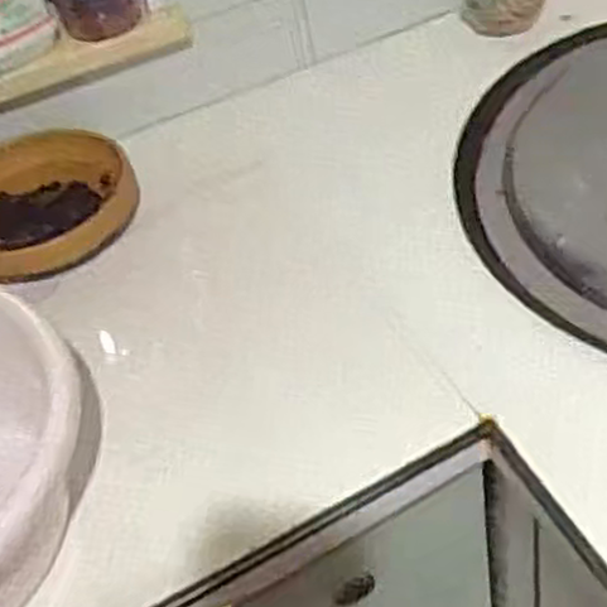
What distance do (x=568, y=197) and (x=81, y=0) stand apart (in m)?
0.56

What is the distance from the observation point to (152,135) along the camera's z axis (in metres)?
1.10

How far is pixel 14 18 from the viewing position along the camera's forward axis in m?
1.00

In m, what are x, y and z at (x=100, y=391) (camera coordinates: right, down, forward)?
(-0.184, 0.080, 0.926)

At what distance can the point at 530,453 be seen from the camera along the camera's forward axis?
30.94 inches

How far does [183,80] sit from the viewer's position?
1157 millimetres

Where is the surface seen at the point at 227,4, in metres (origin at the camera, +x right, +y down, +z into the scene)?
(-0.088, -0.356, 1.130)

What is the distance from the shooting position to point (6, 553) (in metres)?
0.70

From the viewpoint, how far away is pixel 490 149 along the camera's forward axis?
104.5 centimetres

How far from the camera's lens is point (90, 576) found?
0.85 meters

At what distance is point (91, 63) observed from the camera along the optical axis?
1.09 metres

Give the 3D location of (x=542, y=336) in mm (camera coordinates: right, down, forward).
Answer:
(222, 30, 864)

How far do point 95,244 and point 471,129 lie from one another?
1.427 ft

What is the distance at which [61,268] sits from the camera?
1016 mm

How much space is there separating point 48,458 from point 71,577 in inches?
6.92
